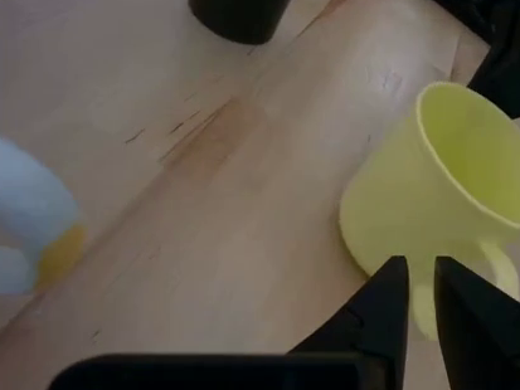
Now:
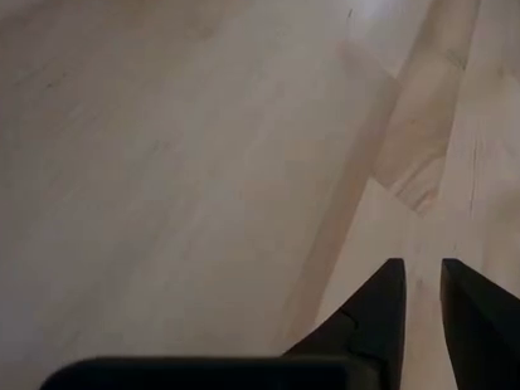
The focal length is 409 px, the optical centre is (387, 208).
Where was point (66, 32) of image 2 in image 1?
[154, 211]
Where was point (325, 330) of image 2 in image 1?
on the gripper
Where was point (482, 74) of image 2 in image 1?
hidden
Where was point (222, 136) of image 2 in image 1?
[271, 270]
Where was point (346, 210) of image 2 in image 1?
hidden
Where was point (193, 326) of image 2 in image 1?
out of view
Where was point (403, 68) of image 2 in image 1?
hidden
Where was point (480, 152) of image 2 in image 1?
hidden
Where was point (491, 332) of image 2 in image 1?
on the gripper
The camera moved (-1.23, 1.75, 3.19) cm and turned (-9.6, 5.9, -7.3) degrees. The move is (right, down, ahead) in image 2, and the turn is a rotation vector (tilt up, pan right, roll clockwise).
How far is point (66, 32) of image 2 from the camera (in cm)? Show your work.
Match in image 1: (154, 211)
Lens distortion: too large to triangulate
Estimated depth ≈ 13.8 cm
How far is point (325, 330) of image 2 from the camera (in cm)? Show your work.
Match in image 1: it moves with the camera, so can't triangulate
Estimated depth ≈ 6.6 cm
